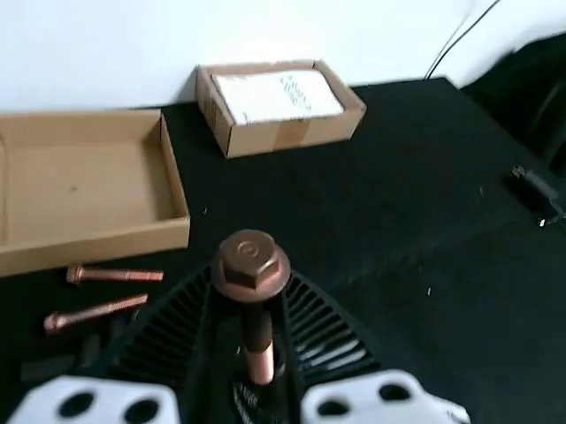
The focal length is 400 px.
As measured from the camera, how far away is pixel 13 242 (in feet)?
1.106

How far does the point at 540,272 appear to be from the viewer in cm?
46.3

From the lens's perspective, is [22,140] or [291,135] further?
[291,135]

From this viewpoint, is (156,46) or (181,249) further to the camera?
(156,46)

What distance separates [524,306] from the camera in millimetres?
426

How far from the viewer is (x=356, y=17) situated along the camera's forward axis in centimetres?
53.5

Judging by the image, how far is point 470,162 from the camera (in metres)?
0.564

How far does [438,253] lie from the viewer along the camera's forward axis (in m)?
0.445

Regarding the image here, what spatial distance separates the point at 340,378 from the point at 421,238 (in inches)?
15.68

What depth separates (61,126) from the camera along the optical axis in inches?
15.79

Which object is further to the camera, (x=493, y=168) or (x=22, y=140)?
(x=493, y=168)

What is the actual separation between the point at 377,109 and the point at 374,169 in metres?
0.131

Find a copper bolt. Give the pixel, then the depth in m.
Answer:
(252, 264), 0.108 m

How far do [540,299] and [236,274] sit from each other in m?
0.449

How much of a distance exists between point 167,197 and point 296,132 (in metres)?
0.173

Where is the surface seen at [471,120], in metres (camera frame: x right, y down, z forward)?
(0.298, -0.143, 0.633)

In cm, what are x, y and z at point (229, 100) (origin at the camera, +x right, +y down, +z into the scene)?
(-6.4, -13.2, 47.7)

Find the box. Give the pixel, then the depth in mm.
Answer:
(87,190), 388 mm

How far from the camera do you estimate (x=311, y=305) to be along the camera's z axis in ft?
0.336
